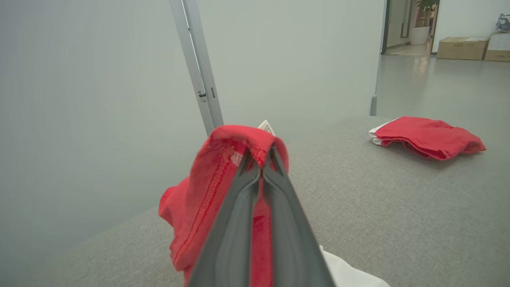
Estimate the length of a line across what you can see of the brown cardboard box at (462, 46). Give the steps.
True size ≈ 27.4 cm
Opposite edges: (462, 37), (462, 59)
Size in the image = 59 − 37 = 22 px
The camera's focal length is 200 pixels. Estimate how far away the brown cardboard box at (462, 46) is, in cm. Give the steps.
Depth = focal length × true size / size in the image = 200 × 27.4 / 22 = 249.1 cm
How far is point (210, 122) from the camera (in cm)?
68.5
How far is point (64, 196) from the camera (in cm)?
51.0
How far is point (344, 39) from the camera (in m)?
0.901
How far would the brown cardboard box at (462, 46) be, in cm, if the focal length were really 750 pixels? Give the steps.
Depth = focal length × true size / size in the image = 750 × 27.4 / 22 = 934.1 cm
